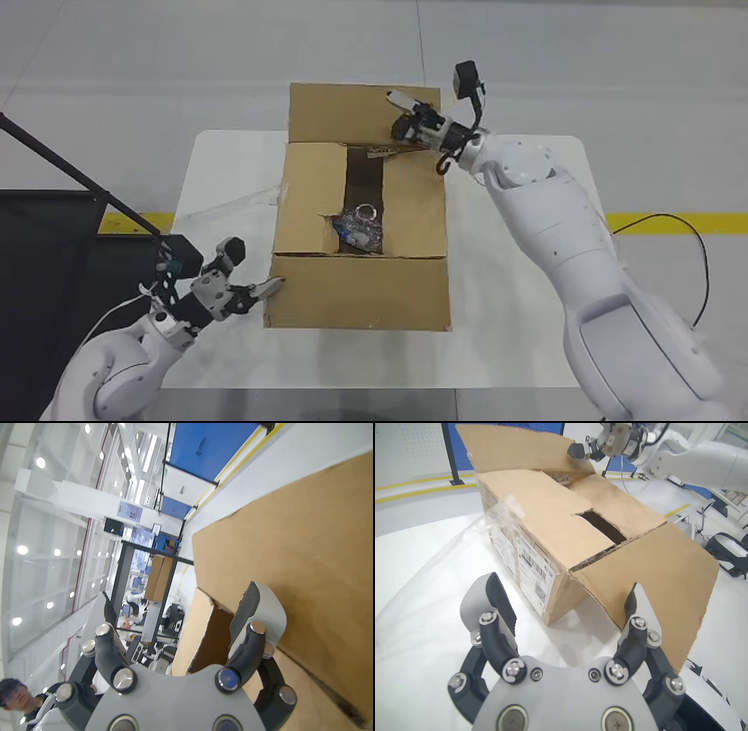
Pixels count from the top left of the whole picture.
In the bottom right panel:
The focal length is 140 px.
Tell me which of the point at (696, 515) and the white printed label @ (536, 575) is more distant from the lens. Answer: point at (696, 515)
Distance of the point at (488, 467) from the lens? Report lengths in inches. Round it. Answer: 9
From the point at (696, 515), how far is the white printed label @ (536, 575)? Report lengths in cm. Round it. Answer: 416
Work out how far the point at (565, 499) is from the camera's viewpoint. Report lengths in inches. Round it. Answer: 9
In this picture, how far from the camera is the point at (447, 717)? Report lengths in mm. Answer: 163
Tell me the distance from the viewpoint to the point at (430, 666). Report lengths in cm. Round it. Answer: 19
